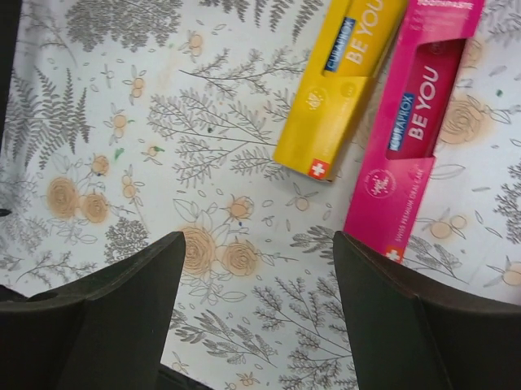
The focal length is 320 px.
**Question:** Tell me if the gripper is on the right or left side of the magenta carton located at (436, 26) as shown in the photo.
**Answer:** left

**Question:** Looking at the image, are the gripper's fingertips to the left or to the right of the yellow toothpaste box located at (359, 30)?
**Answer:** left

